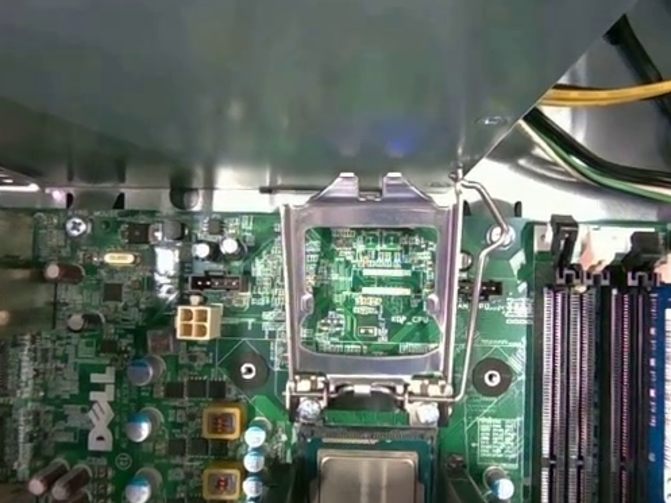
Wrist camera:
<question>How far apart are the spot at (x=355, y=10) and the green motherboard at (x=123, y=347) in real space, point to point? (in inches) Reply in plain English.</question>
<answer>A straight line from the spot at (x=355, y=10) to the green motherboard at (x=123, y=347) would be 5.5 inches long.</answer>
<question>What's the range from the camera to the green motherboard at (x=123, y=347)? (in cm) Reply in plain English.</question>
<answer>The estimated depth of the green motherboard at (x=123, y=347) from the camera is 16.7 centimeters.</answer>
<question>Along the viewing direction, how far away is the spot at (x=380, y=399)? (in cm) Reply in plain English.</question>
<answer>The camera is separated from the spot at (x=380, y=399) by 16.0 centimeters.</answer>
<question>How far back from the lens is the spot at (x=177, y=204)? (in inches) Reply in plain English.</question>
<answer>Seen from the camera, the spot at (x=177, y=204) lies at a depth of 6.8 inches.</answer>
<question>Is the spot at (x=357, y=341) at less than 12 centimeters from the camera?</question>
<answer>no</answer>
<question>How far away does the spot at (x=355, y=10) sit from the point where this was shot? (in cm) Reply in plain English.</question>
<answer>Looking through the camera, the spot at (x=355, y=10) is about 6.2 centimeters away.</answer>
